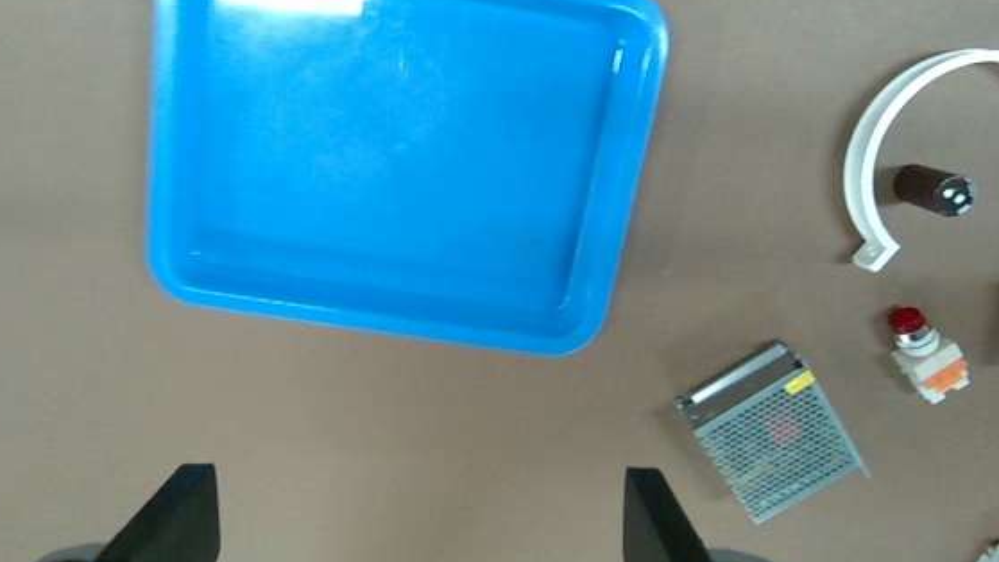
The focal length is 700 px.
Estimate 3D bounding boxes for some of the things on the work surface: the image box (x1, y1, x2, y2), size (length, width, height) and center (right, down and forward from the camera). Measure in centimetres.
- dark brown cylinder: [893, 165, 978, 217]; [3.2, 3.0, 4.7]; [31.4, -6.7, 51.4] cm
- metal power supply: [677, 342, 867, 523]; [12.6, 10.0, 3.4]; [21.6, 12.1, 57.9] cm

